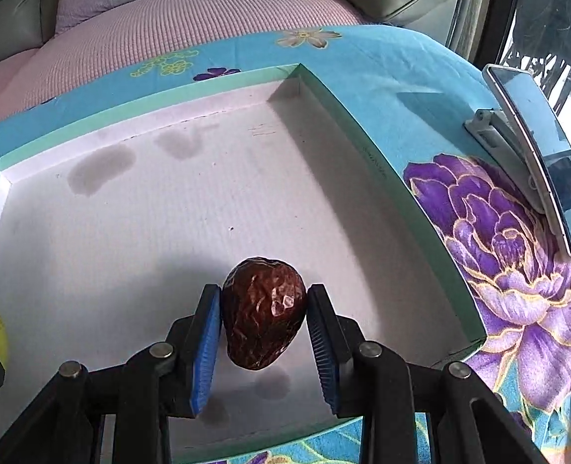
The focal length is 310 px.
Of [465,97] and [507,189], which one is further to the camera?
[465,97]

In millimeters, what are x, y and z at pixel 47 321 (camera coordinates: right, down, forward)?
(-141, 57, 136)

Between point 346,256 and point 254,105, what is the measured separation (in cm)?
15.1

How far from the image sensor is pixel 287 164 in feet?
0.651

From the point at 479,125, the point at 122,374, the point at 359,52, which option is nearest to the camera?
the point at 122,374

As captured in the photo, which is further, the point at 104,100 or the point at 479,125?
the point at 104,100

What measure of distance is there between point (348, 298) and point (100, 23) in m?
0.654

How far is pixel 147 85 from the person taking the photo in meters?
0.267

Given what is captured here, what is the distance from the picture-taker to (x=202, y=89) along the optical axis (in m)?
0.214

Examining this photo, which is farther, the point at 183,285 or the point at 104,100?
the point at 104,100

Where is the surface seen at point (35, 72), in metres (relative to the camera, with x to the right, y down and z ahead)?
(-0.436, -0.278, 0.344)

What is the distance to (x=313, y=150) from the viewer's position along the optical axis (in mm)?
205

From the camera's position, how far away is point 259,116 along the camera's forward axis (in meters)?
0.229

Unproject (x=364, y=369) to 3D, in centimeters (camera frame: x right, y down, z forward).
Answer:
(2.2, 3.8, 7.7)

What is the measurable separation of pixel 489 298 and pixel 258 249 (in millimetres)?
137

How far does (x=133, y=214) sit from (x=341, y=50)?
11.01 inches

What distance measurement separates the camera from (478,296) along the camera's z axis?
0.477 ft

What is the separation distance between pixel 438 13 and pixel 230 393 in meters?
0.638

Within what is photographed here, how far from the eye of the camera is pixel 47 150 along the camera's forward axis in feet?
0.635

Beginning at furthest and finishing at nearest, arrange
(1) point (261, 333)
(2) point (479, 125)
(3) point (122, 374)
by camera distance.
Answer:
(2) point (479, 125) → (1) point (261, 333) → (3) point (122, 374)

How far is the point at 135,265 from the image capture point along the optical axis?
0.158 meters

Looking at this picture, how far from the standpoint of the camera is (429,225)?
138mm

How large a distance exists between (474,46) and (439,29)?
0.440 meters
